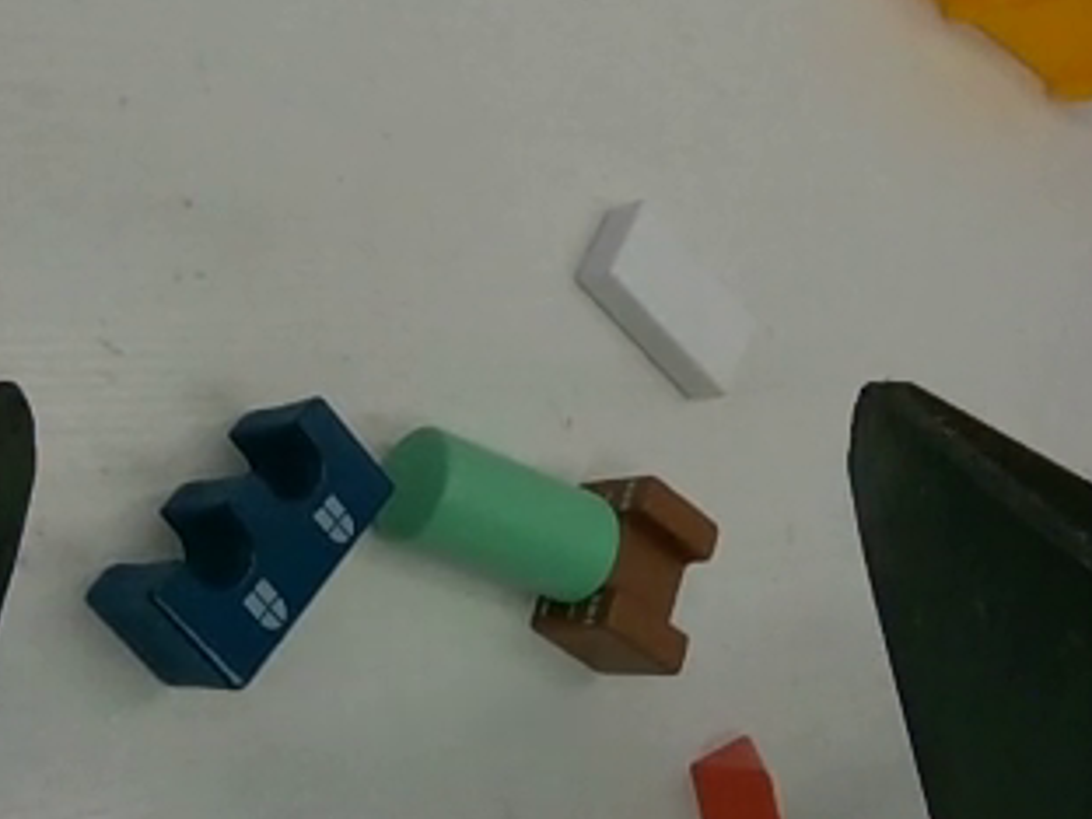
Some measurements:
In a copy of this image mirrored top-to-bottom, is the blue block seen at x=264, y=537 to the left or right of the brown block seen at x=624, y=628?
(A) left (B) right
(A) left

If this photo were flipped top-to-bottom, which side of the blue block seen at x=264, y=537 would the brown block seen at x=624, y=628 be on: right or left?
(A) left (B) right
(B) right

